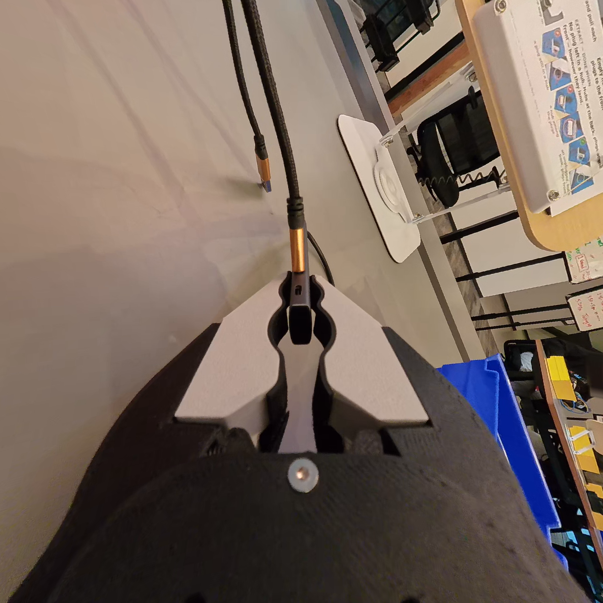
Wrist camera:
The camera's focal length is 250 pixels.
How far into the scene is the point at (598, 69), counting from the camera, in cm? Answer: 27.4 cm
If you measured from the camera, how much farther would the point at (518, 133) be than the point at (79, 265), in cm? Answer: 15.5 cm
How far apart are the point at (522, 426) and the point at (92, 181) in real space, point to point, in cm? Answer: 40.0 cm
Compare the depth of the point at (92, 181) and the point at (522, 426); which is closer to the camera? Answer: The point at (92, 181)
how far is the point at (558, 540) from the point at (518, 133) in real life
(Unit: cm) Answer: 459.2 cm
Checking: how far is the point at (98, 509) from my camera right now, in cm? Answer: 4.8 cm
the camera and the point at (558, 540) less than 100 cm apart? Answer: No
